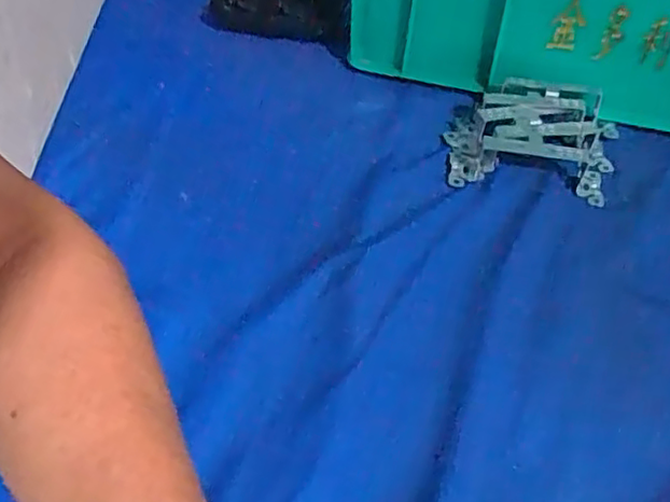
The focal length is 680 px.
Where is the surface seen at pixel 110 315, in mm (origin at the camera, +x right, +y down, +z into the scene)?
(-102, 29, 309)

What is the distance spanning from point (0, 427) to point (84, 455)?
0.051 m

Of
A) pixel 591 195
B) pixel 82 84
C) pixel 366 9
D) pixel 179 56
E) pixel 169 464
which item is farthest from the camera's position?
pixel 82 84

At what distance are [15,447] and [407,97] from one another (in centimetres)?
38.5

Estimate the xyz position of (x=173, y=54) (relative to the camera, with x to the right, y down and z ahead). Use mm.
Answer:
(-165, -202, 702)

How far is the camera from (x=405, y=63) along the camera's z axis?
54.1cm

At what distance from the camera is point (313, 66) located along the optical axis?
0.575 meters

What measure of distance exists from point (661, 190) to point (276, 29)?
1.090 feet

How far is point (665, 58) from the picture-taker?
480 mm

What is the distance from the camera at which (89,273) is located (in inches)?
12.60

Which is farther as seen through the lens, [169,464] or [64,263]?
[64,263]

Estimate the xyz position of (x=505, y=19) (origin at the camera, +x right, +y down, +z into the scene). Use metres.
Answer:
(0.126, -0.171, 0.504)

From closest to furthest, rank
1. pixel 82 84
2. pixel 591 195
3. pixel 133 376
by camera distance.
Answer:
pixel 133 376
pixel 591 195
pixel 82 84

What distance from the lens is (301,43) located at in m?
0.575

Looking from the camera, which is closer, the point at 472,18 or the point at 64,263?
the point at 64,263

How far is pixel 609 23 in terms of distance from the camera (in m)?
0.473

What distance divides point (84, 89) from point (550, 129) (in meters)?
0.547

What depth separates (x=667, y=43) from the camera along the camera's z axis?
473mm

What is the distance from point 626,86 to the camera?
501 mm

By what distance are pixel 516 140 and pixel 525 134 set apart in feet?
0.033

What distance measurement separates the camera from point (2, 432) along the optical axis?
289 mm

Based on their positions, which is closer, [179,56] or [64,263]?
[64,263]

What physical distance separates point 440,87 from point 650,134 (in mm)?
163
